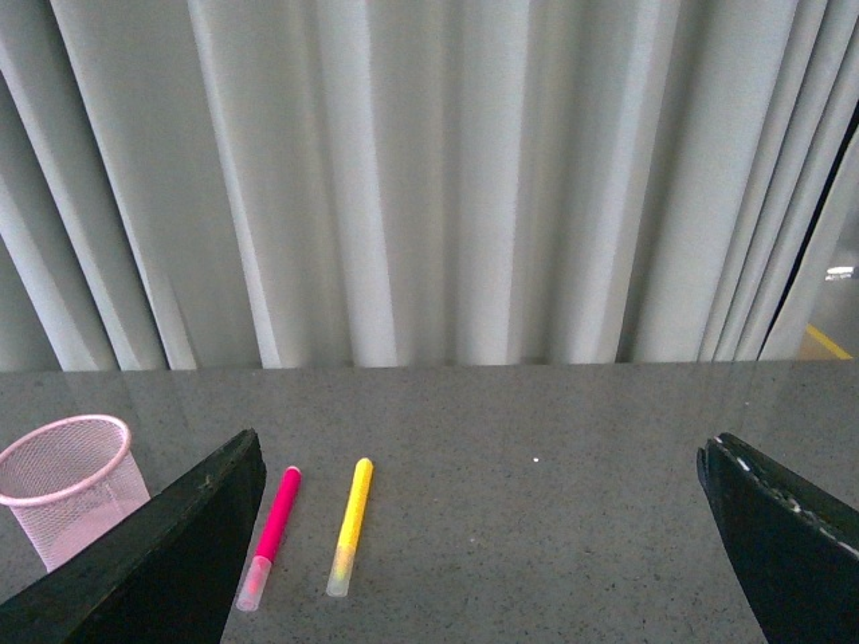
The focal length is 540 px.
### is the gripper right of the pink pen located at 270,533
yep

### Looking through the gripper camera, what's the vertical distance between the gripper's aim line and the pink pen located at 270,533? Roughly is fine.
29 cm down

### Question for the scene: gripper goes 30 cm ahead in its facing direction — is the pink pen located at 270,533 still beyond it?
nope

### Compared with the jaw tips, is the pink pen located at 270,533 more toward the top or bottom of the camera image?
bottom

